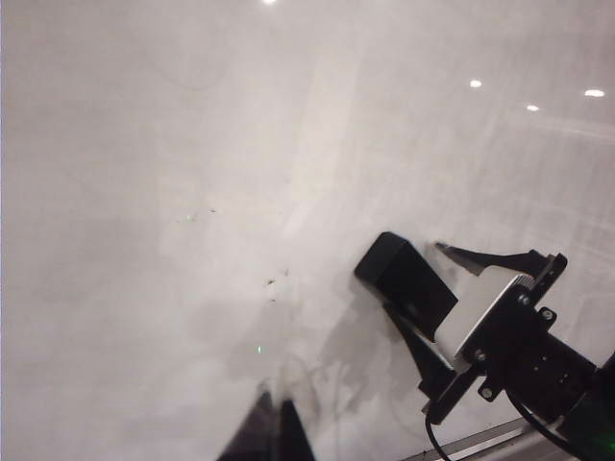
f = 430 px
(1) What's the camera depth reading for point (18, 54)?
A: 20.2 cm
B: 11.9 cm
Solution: A
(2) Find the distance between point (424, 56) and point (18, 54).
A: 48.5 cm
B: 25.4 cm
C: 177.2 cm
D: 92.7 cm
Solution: B
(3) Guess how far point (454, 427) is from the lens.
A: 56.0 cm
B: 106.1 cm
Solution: A
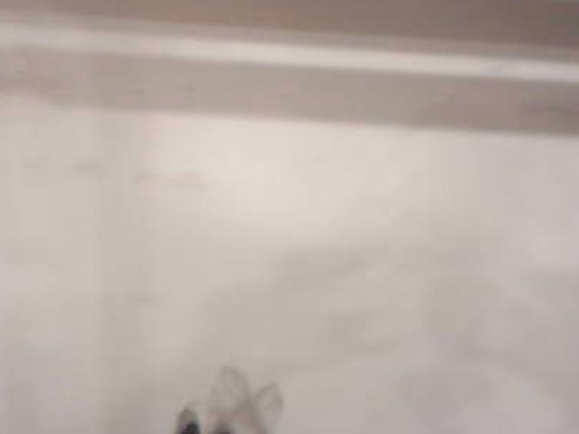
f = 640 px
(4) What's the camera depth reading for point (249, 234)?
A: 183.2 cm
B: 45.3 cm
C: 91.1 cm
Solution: B
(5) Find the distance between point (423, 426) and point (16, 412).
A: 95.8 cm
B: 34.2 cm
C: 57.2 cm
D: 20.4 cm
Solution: B
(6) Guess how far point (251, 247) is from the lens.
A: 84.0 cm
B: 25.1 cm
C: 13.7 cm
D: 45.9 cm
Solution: D
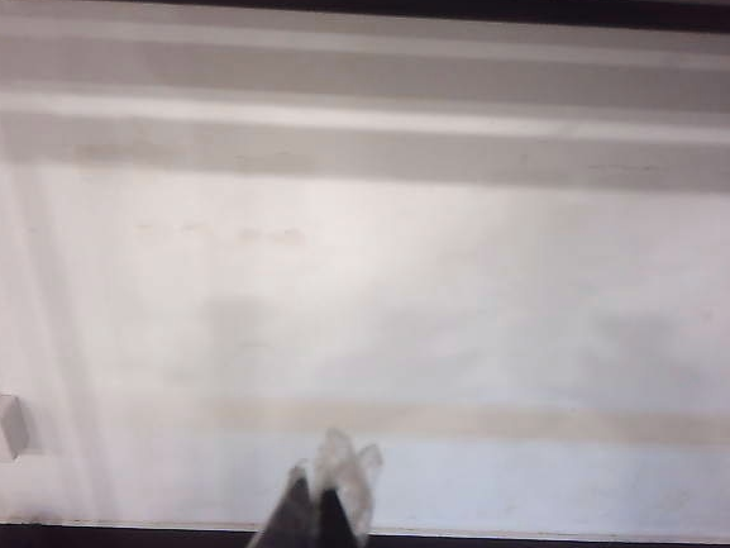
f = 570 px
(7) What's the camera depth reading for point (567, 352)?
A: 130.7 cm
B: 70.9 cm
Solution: B
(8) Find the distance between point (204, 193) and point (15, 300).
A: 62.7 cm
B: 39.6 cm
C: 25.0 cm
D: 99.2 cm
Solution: C
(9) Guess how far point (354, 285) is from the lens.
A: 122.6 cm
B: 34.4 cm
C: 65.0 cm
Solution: C
